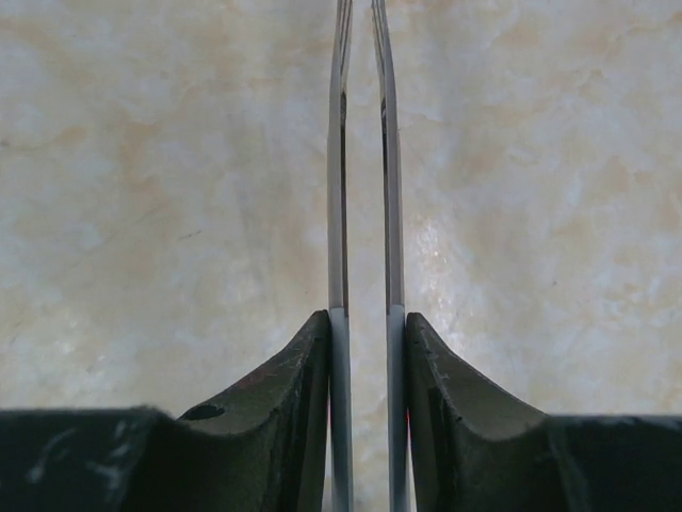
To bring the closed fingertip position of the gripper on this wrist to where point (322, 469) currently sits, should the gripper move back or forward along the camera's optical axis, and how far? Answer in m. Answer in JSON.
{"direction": "back", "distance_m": 0.027}

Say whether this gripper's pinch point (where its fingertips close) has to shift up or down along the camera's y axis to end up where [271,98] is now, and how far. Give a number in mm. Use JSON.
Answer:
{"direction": "up", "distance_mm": 107}

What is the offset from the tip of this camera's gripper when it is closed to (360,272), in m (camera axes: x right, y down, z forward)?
(0.002, -0.012, 0.118)

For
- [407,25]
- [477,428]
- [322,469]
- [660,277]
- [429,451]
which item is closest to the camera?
[477,428]

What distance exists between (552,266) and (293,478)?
0.775 ft

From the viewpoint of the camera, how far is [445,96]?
25.7 cm

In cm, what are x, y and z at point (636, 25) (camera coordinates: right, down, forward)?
(17.5, -13.7, 25.6)

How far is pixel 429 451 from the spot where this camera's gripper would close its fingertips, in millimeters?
56

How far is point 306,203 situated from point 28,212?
0.145 meters

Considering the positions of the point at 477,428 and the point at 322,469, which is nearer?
the point at 477,428

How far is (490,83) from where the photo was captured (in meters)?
0.257

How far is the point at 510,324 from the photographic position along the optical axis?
0.275 metres

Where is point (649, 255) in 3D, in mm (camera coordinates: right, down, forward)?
(195, 0, 273)

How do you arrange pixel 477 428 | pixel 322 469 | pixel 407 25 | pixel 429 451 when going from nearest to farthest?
pixel 477 428 → pixel 429 451 → pixel 322 469 → pixel 407 25

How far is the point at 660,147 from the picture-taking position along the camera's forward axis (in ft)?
0.870

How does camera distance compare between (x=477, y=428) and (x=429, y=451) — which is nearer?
(x=477, y=428)

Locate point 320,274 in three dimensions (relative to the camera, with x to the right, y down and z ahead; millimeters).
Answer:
(-11, 11, 266)

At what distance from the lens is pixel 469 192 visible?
26.4cm

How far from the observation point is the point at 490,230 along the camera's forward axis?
0.877 feet

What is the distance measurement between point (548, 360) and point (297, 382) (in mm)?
237

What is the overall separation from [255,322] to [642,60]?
0.277 meters

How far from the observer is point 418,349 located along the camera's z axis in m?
0.119

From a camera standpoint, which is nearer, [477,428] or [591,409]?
[477,428]

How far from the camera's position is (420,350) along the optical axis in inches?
4.47

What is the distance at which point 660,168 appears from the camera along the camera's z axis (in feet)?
0.875

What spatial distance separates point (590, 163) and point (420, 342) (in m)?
0.213

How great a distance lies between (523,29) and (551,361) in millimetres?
200
